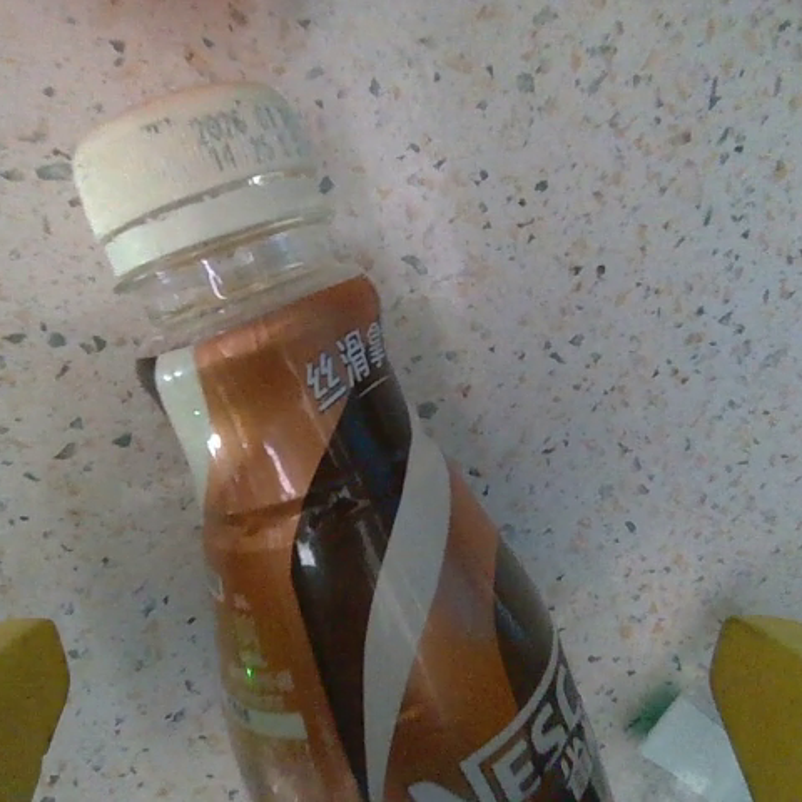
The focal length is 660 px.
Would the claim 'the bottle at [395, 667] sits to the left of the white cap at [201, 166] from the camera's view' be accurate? no
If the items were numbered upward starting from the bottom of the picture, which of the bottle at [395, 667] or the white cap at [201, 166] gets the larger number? the white cap
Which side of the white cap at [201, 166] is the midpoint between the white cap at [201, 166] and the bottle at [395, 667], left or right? right
